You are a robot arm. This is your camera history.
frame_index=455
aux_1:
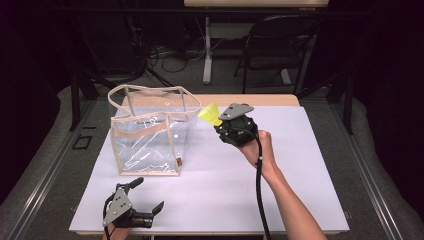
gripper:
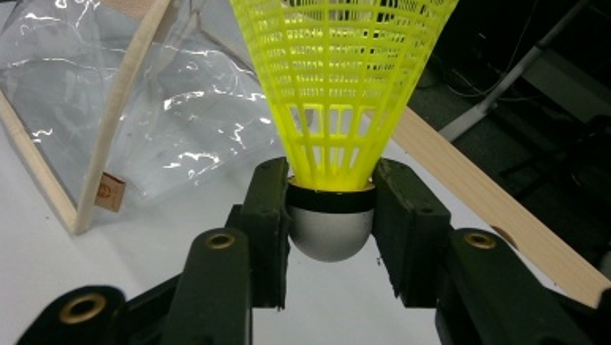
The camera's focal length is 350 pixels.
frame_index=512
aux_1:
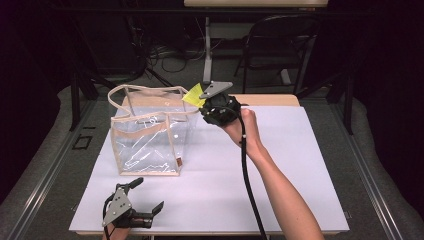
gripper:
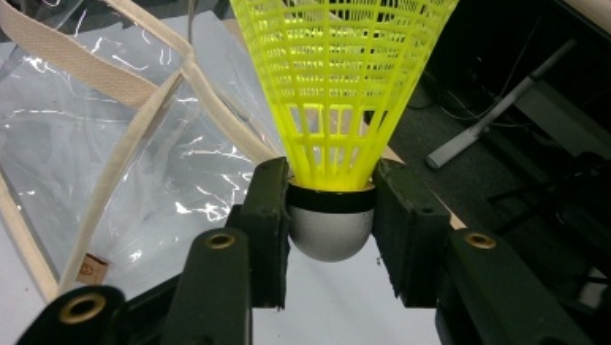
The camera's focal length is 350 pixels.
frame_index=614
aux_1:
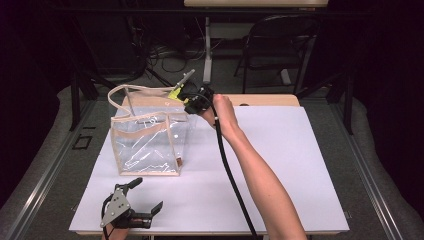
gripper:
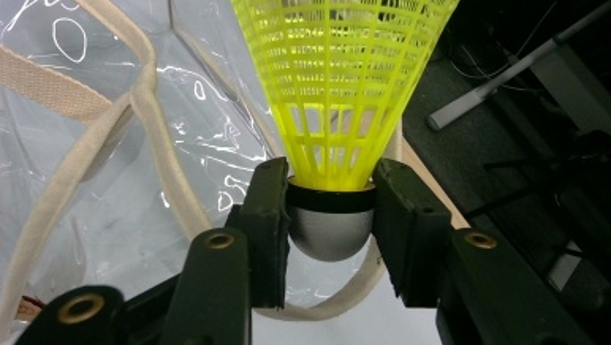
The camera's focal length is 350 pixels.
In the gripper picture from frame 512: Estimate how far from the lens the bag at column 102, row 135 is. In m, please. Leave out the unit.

0.345

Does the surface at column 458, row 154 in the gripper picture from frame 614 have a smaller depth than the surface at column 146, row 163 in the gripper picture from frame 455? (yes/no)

No.

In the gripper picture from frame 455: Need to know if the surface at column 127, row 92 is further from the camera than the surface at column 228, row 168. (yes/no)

No.

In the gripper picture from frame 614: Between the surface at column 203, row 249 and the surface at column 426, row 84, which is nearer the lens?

surface at column 203, row 249

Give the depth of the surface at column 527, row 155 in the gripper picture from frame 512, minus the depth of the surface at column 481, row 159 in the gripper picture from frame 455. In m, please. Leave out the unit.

0.243

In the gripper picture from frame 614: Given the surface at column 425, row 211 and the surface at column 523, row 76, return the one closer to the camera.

surface at column 425, row 211

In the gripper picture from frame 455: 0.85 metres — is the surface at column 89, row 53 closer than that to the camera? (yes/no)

Yes.

